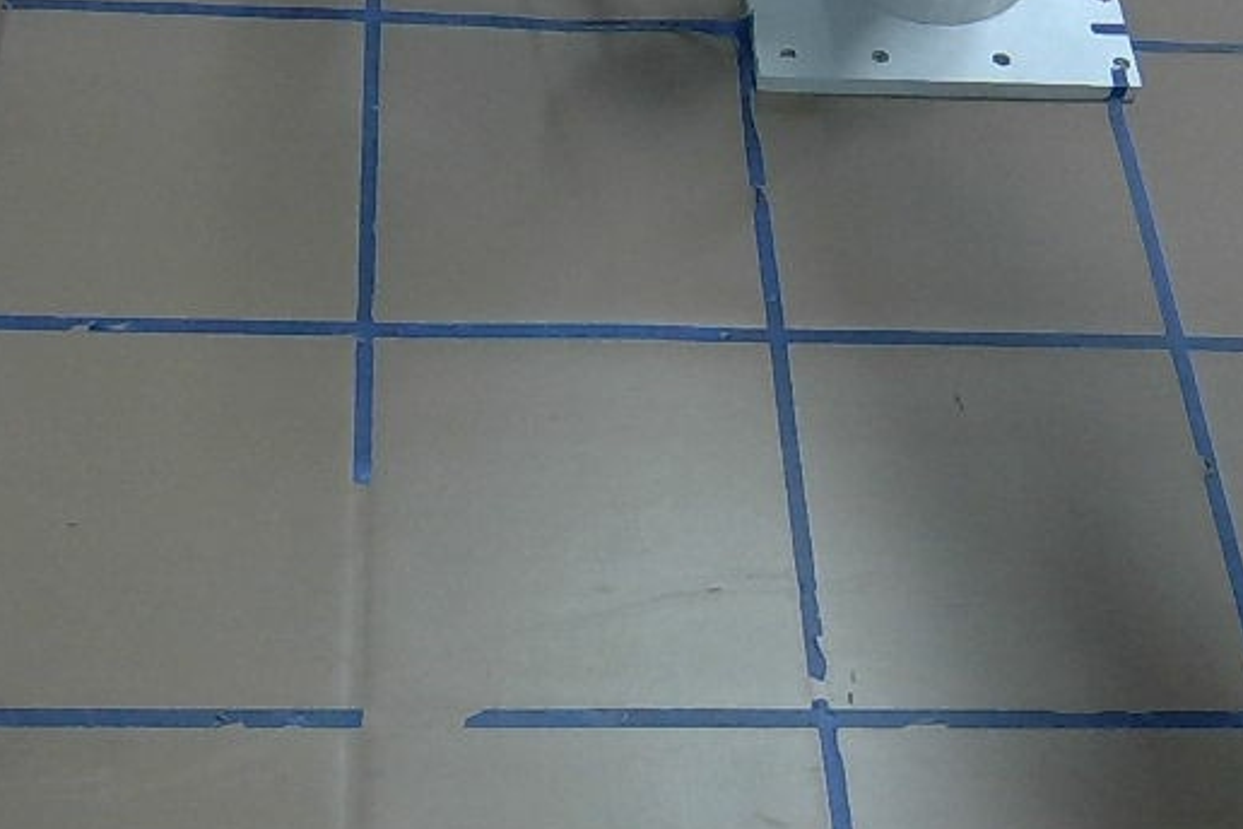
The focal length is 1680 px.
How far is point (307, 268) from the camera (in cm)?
99.1
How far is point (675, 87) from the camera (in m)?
1.08
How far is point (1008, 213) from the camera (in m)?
1.04
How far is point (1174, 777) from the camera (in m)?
0.86
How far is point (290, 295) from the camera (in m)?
0.98
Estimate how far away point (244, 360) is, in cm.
95.3
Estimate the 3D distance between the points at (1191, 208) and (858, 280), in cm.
22.5
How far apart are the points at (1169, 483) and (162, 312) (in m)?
0.58
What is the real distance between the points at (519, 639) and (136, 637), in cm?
19.9
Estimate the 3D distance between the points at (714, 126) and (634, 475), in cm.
26.0
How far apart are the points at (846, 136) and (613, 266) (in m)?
0.18
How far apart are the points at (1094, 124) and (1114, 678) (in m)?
0.39
